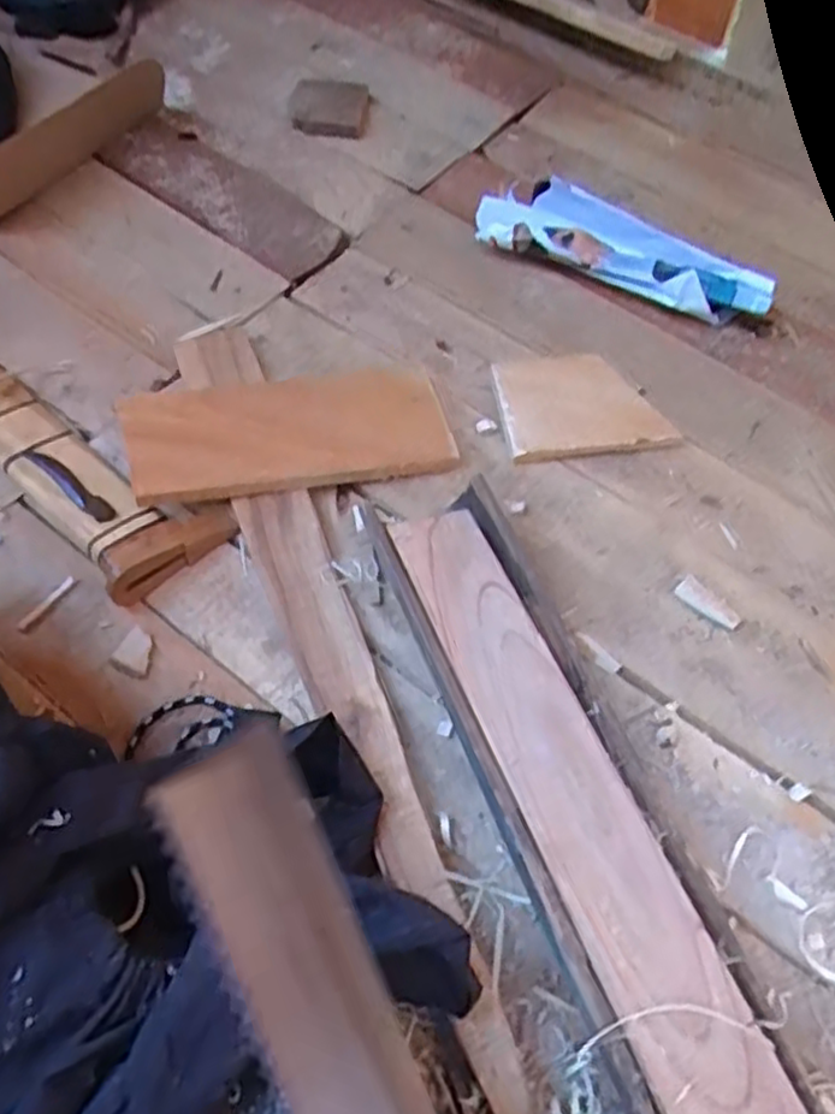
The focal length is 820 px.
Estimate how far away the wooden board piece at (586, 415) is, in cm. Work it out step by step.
Edge pixels: (508, 448), (677, 429)
Physical span ≈ 13.8 cm
Apparent span = √((677 - 508)² + (448 - 429)²) = 170 px
Depth = focal length × physical span / apparent span = 820 × 13.8 / 170 = 66.6 cm
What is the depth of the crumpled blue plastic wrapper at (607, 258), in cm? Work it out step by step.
Edge pixels: (482, 196), (772, 300)
Physical span ≈ 28.0 cm
Apparent span = √((772 - 482)² + (300 - 196)²) = 308 px
Depth = focal length × physical span / apparent span = 820 × 28.0 / 308 = 74.5 cm
